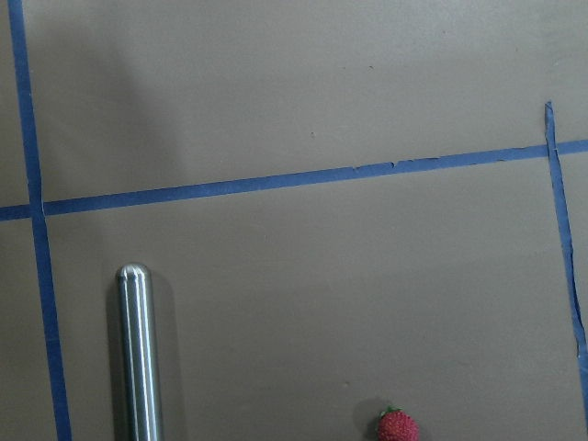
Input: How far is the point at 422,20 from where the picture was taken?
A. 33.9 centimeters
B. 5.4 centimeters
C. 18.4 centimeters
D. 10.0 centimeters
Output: A
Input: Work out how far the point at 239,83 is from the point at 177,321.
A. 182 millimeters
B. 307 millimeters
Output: A
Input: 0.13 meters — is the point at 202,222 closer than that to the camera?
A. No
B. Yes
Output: A
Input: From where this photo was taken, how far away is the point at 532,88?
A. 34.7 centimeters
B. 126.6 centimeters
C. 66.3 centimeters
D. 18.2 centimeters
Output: A
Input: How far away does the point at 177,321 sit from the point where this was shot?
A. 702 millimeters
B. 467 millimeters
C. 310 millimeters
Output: C
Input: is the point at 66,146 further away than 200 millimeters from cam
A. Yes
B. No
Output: A
